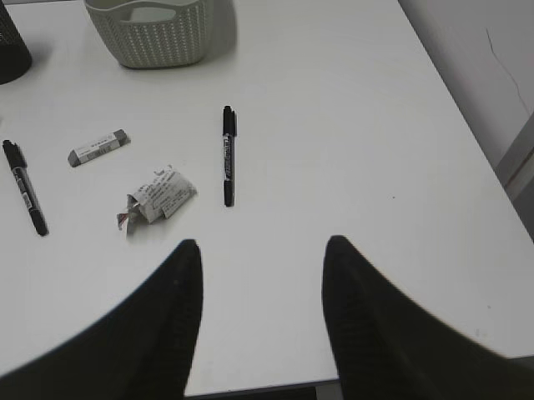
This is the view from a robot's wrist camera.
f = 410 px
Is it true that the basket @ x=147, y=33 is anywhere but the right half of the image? Yes
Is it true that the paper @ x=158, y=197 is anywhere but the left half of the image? No
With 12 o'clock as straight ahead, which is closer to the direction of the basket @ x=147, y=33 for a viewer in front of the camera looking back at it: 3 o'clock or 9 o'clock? 3 o'clock
